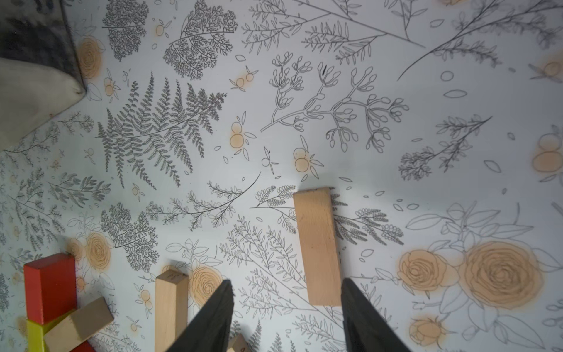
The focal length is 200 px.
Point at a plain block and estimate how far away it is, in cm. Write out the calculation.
Location: (313, 203)
Edge pixels: (311, 190), (325, 305)
Span in pixels = √((325 - 311)² + (305 - 190)²) = 116 px
Actual span ≈ 7.6 cm
Depth = focal length × actual span / span in pixels = 200 × 7.6 / 116 = 13.1 cm
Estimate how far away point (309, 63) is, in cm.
14.5
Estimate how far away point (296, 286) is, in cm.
16.0
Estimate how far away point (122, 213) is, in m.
0.21
